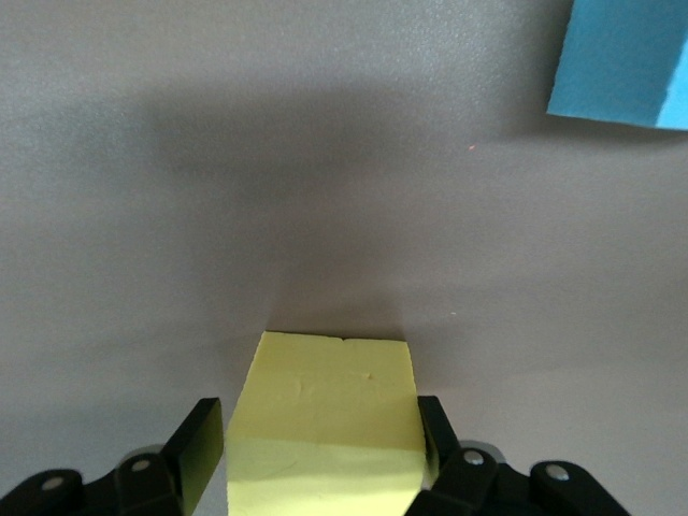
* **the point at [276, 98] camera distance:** 14.2 cm
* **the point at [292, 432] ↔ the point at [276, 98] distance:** 11.0 cm
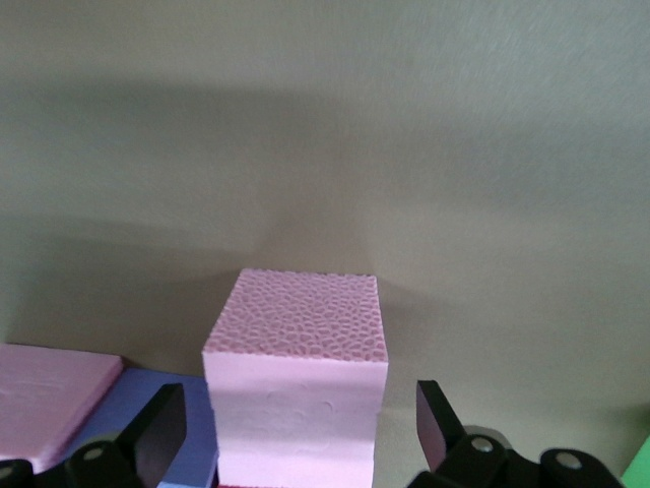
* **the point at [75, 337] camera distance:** 19.6 cm
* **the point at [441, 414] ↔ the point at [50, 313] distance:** 18.6 cm
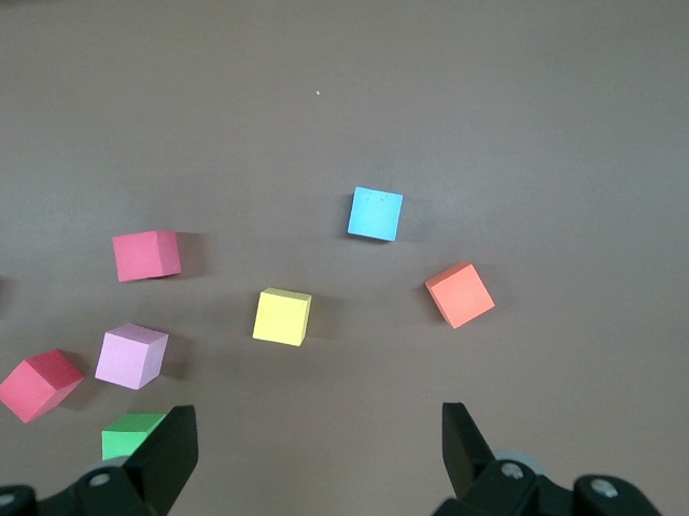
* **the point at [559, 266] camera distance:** 58.5 cm
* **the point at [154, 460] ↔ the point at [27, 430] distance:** 67.8 cm
